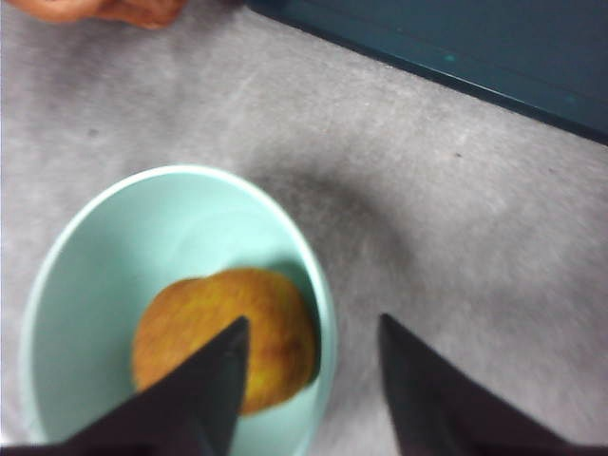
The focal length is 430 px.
the depth at the surface at <566, 245>? Give it in millimeters. Answer in a sentence.
Answer: From the lens, the surface at <566, 245> is about 157 mm away.
Distance of the surface at <441, 352> from the lens? Give it in millimeters. Answer in a sentence.
Answer: From where the picture was taken, the surface at <441, 352> is about 165 mm away.
What's the 3D distance the surface at <566, 245> to the surface at <318, 159>? Give it in millimeters. Answer in a sentence.
Answer: The direct distance between the surface at <566, 245> and the surface at <318, 159> works out to 104 mm.
Which object, the surface at <297, 378> or the surface at <318, 159>, has more distance to the camera? Answer in a sentence.
Answer: In terms of distance to the camera, between the surface at <297, 378> and the surface at <318, 159> the larger belongs to the surface at <318, 159>.
Next, the distance between the surface at <441, 352> and the surface at <547, 236>. Give it in millimeters. Answer in a sentence.
Answer: Measured in 3D, the distance from the surface at <441, 352> to the surface at <547, 236> is 59 mm.
